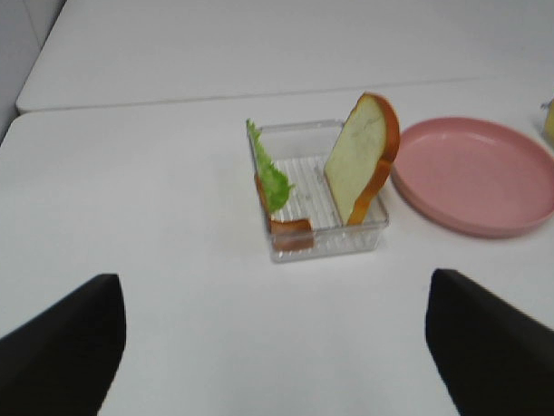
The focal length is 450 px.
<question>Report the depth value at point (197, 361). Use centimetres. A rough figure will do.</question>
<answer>42 centimetres.</answer>
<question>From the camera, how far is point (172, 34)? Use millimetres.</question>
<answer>883 millimetres.</answer>
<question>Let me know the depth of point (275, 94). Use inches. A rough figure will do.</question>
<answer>29 inches.</answer>
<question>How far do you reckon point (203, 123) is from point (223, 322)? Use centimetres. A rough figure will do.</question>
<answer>34 centimetres.</answer>
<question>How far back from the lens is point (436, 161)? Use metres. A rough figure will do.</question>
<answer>0.61 metres.</answer>
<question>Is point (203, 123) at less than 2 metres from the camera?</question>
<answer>Yes.</answer>
